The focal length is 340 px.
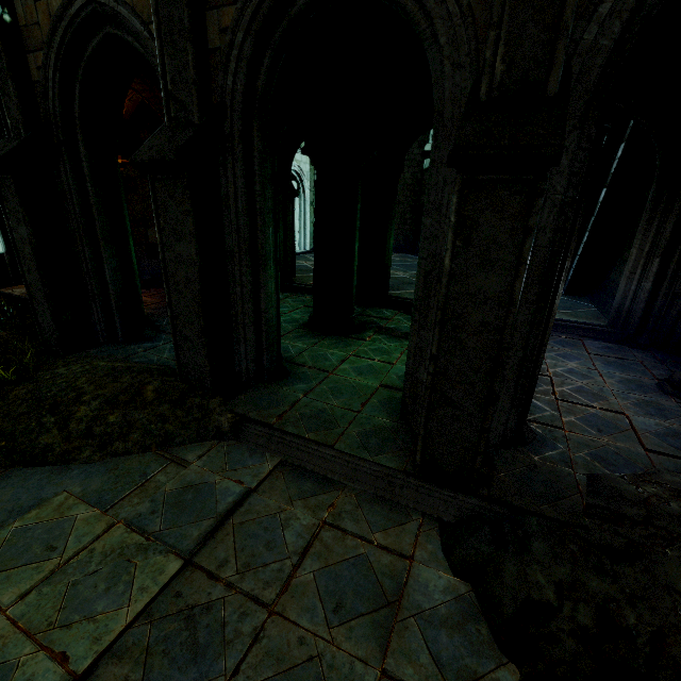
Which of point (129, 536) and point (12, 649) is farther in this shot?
point (129, 536)

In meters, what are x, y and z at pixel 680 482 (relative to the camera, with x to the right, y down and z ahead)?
(3.41, 1.43, 3.42)

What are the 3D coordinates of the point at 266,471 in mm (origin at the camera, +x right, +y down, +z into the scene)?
(-781, 1387, 3594)

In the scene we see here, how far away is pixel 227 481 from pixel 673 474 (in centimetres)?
461

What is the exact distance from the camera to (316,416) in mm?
4277

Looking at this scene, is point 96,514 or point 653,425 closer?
point 96,514

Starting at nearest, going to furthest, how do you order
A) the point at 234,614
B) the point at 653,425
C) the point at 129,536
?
the point at 234,614, the point at 129,536, the point at 653,425

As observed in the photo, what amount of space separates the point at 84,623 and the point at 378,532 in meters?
2.16

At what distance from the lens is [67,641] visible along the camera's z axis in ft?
7.07

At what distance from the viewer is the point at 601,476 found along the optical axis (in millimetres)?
3469

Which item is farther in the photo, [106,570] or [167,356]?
[167,356]

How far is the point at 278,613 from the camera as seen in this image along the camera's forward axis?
239 centimetres

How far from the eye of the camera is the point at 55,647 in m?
2.12

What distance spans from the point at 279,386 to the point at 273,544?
2341 millimetres

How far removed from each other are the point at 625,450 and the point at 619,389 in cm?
181

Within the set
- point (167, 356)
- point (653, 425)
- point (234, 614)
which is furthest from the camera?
point (167, 356)

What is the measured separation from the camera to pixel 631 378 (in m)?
5.66

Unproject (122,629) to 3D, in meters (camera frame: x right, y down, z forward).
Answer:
(-1.42, 1.89, 2.23)

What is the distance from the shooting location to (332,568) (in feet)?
8.88

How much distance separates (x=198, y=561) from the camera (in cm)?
269

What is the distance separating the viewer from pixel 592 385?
527 centimetres

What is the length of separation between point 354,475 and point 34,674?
254cm

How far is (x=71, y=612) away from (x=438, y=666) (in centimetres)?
245
